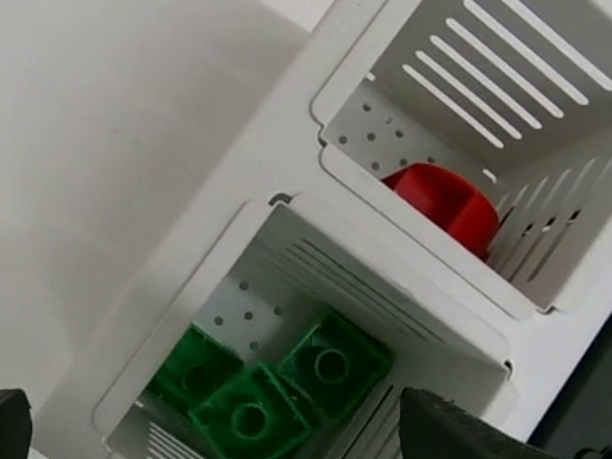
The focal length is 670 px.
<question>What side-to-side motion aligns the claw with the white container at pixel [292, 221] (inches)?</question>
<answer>0.8in right</answer>
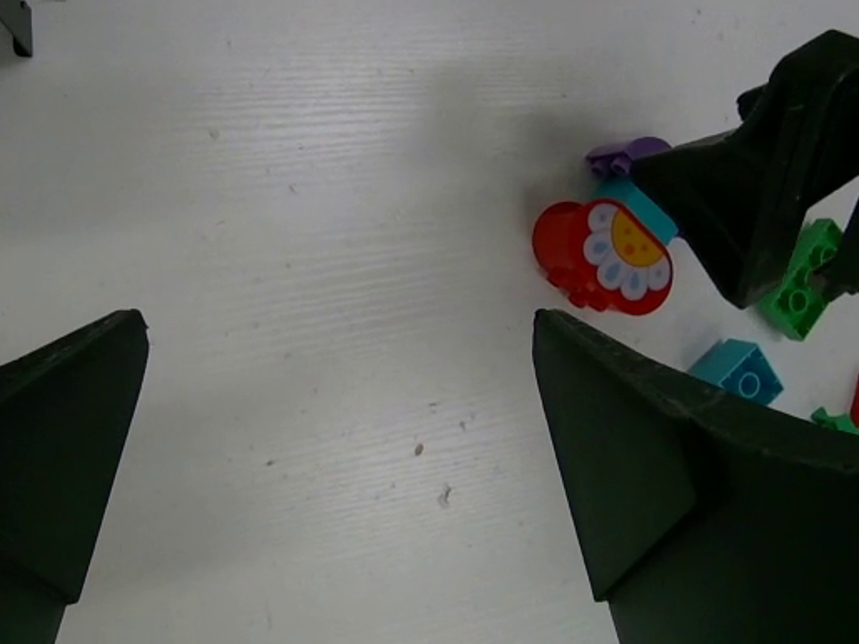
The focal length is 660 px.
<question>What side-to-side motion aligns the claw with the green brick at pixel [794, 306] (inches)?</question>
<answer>9.7in right</answer>
